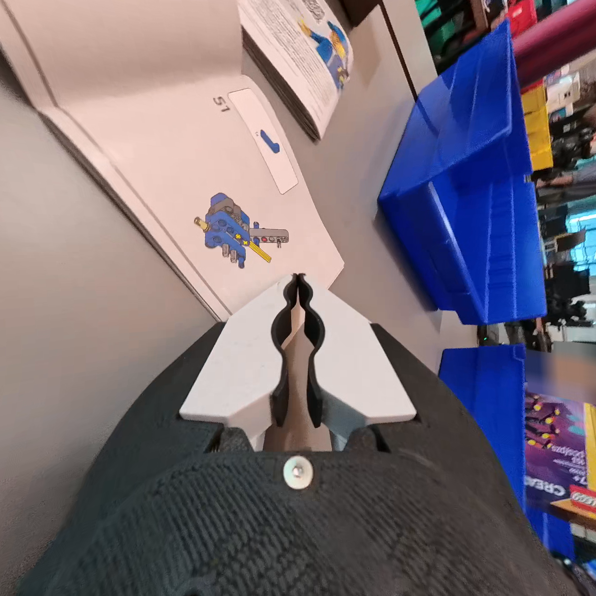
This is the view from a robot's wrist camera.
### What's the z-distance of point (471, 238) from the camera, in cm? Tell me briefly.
It's roughly 37.8 centimeters from the lens.

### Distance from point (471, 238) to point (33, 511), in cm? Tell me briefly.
About 48.1 centimeters, straight-line.

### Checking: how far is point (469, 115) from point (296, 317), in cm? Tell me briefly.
Close to 22.9 centimeters.

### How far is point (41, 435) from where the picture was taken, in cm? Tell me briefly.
Looks like 7.8 centimeters.

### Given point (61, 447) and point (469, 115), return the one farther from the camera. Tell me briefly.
The farther one is point (469, 115).

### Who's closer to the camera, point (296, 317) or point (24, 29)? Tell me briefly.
Going with point (24, 29).

